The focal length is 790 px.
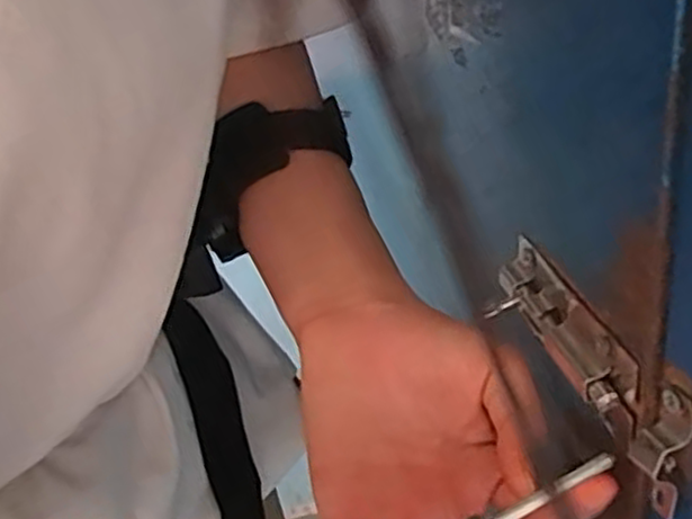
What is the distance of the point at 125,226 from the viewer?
23.8 cm

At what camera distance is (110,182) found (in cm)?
22.1

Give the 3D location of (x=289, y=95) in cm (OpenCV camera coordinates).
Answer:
(-2.6, -7.6, 36.9)

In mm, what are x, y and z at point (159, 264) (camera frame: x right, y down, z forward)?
(-62, 1, 265)

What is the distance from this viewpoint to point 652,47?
0.188m

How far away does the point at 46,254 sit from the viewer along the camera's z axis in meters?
0.214

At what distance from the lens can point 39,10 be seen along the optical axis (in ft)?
0.603

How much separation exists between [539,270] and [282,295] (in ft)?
0.346

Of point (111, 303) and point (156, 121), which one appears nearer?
point (156, 121)

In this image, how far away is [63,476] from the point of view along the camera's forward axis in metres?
0.329

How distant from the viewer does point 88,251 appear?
230 millimetres

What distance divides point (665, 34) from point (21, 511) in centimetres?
28.5

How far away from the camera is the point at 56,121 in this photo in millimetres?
196

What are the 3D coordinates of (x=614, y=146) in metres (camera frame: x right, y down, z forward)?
(0.074, -0.031, 0.216)

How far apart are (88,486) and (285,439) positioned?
15.4cm

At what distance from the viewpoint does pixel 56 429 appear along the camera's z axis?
0.279m

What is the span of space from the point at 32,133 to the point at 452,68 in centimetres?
20.2

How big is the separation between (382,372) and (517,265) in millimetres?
66

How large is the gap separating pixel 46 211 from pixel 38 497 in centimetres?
16.4
